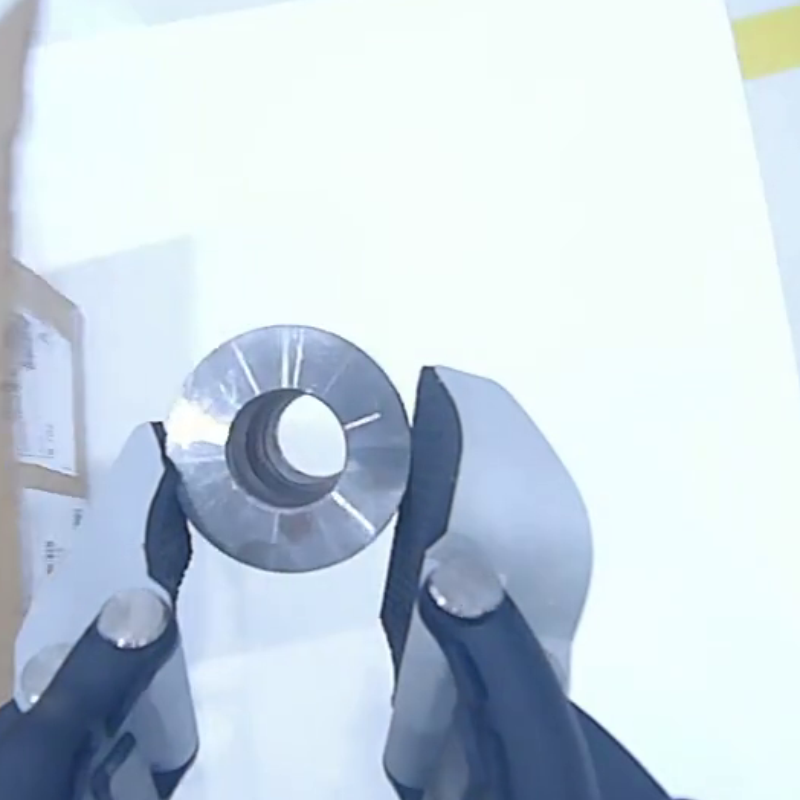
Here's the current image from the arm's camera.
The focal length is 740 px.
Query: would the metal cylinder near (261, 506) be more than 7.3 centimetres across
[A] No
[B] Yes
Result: [A]
